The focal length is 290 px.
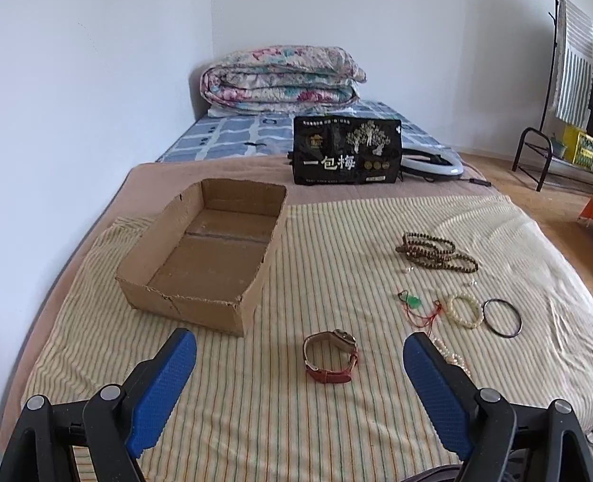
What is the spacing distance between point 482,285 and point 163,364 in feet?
1.429

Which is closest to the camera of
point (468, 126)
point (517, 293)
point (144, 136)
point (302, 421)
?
point (302, 421)

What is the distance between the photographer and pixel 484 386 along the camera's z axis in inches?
9.68

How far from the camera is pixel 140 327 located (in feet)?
1.034

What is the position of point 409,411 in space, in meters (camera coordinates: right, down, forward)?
(0.112, 0.167, 0.237)

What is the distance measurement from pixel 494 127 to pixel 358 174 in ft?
6.264

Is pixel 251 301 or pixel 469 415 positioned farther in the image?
pixel 251 301

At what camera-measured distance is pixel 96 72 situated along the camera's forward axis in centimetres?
44.6

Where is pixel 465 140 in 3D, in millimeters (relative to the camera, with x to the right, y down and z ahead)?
(1242, -757, 1807)

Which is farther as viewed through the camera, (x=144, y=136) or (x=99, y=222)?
(x=144, y=136)

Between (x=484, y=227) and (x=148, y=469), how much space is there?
63.9cm

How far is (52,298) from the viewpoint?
0.336 m

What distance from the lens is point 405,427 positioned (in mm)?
223

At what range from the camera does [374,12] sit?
1.295 metres

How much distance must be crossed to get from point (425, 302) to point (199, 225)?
36.7 cm

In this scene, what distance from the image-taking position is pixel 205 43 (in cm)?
123.8

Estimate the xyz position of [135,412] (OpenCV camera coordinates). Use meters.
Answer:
(-0.045, 0.047, 0.062)

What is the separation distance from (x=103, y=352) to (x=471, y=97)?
7.490 ft

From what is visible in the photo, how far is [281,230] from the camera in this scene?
42.9 centimetres

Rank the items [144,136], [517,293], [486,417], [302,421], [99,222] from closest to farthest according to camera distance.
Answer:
[486,417] < [302,421] < [517,293] < [99,222] < [144,136]

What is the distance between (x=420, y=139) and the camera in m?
1.001

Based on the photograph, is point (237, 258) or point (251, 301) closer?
point (251, 301)

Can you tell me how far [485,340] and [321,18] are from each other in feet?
5.766
